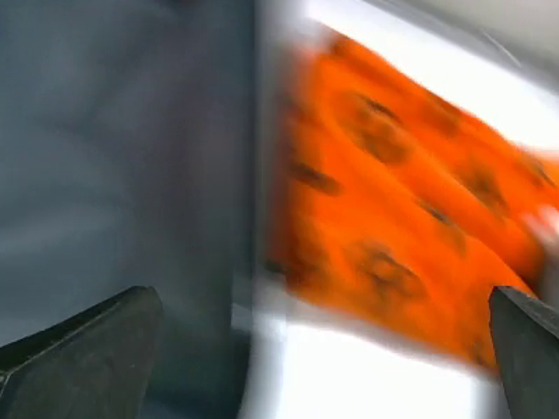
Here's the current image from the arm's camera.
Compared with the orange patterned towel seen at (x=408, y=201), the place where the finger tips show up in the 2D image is lower.
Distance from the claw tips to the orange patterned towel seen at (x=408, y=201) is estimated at 0.291 m.
